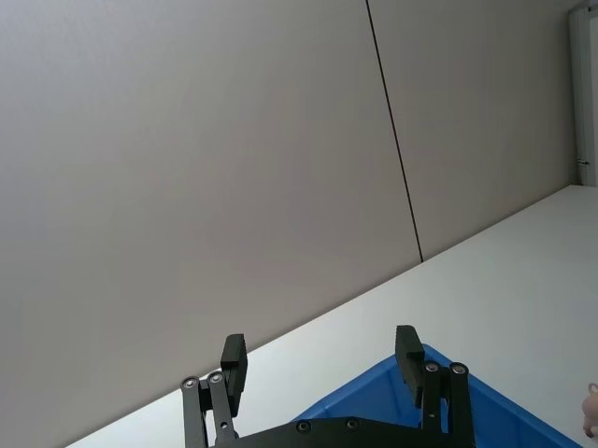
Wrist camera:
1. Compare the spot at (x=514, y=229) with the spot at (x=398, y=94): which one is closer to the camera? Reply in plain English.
Between the spot at (x=514, y=229) and the spot at (x=398, y=94), the lens is nearest to the spot at (x=398, y=94).
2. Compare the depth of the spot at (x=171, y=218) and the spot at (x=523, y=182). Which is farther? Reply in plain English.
Between the spot at (x=171, y=218) and the spot at (x=523, y=182), the more distant from the lens is the spot at (x=523, y=182).
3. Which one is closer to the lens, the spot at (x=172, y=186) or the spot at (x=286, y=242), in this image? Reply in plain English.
For the spot at (x=172, y=186) versus the spot at (x=286, y=242), closer to the camera is the spot at (x=172, y=186).
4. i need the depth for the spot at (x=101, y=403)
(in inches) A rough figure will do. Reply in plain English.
The spot at (x=101, y=403) appears at a camera distance of 19 inches.
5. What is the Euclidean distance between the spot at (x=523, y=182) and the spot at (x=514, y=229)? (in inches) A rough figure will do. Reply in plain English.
The distance of the spot at (x=523, y=182) from the spot at (x=514, y=229) is about 5 inches.
